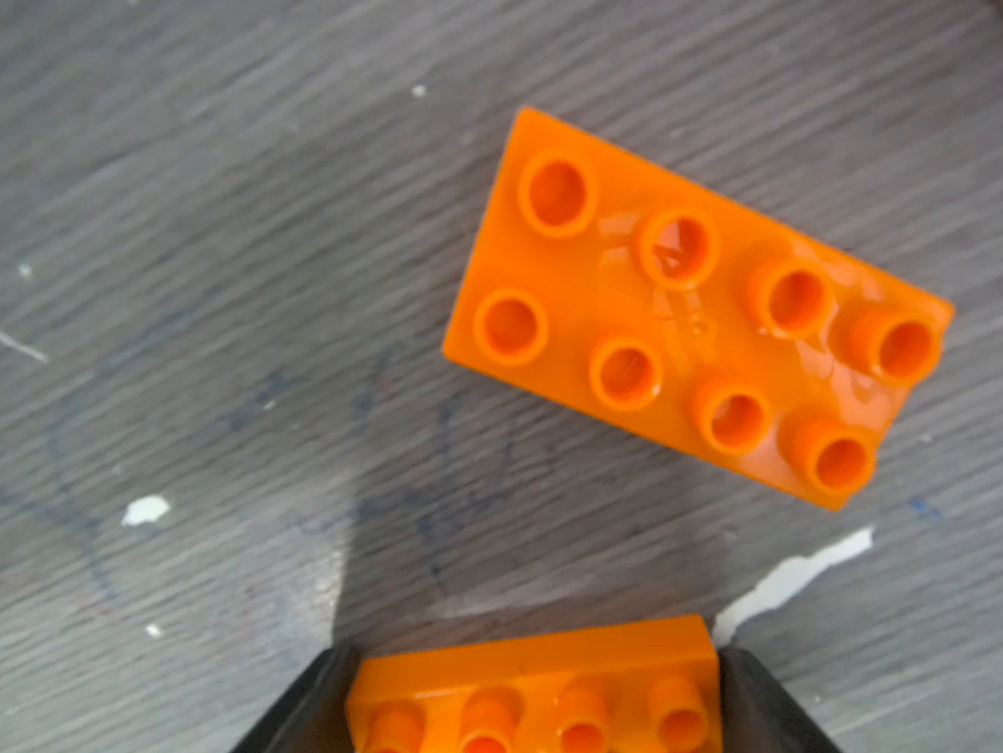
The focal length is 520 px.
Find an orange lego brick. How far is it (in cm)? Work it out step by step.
Pixel: (646, 304)
Opposite edges: (480, 230), (904, 399)
Size in pixels = sqrt((904 - 480)**2 + (399 - 230)**2) = 456 px
Physical size ~ 5.9 cm
Distance from the camera = focal length * physical size / size in pixels = 520 * 5.9 / 456 = 6.7 cm
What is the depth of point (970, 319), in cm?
7.4
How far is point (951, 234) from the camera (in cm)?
7.1
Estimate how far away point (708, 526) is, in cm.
8.4
